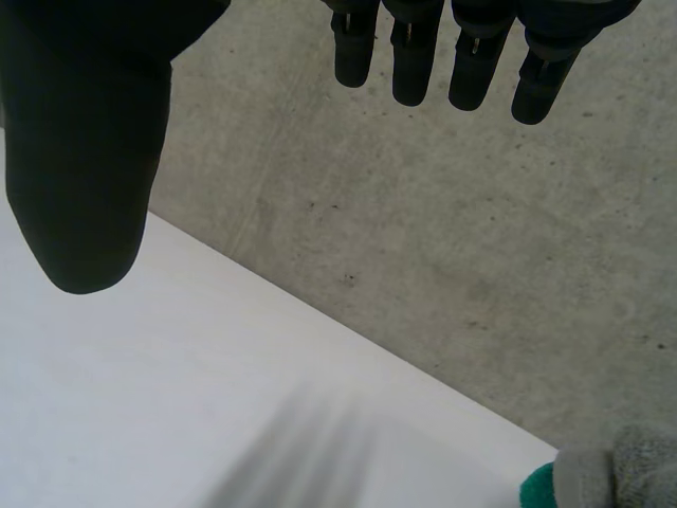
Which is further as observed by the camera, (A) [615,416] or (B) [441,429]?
(A) [615,416]

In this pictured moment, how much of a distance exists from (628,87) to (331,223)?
452 millimetres

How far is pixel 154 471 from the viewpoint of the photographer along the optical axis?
0.287 meters

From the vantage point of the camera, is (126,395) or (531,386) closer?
(126,395)

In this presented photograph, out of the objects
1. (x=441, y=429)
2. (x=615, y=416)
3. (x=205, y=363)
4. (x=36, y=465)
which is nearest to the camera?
(x=36, y=465)

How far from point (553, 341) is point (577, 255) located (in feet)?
0.430

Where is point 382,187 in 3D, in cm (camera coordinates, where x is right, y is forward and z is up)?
(7.4, 65.1, 9.8)

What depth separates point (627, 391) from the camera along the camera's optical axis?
1.952 feet

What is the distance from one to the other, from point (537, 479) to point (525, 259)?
0.367m

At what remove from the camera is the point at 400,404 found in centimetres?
53.1

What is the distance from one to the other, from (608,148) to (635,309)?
0.227 m

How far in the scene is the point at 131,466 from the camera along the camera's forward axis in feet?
0.928

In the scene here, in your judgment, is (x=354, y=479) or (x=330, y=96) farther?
(x=330, y=96)

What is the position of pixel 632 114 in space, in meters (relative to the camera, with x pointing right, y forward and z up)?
(0.397, 0.551, 0.181)

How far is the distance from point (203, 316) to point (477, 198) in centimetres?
41.7

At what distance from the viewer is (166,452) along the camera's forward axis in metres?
0.305

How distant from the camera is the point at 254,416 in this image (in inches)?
15.12

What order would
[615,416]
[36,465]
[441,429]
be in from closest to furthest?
[36,465], [441,429], [615,416]

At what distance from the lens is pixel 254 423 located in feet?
1.226

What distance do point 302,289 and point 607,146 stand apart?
0.497 metres

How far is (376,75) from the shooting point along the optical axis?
631 millimetres

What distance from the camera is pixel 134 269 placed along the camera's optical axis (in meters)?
0.537

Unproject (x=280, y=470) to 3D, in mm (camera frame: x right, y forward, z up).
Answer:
(-44, 338, -179)
